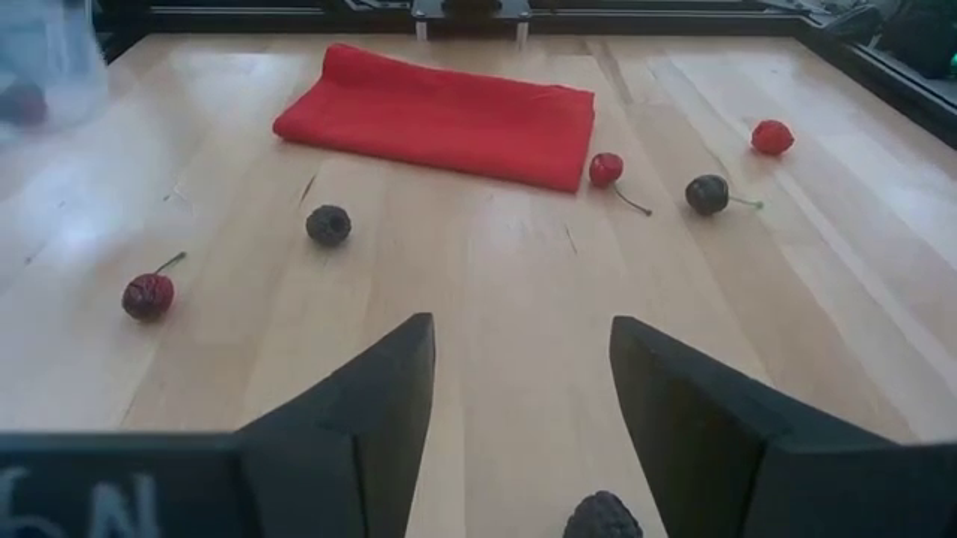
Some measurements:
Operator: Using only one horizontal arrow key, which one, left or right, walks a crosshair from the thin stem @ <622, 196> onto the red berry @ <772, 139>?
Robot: Right.
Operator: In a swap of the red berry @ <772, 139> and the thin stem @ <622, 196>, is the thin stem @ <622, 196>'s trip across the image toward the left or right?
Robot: Right.
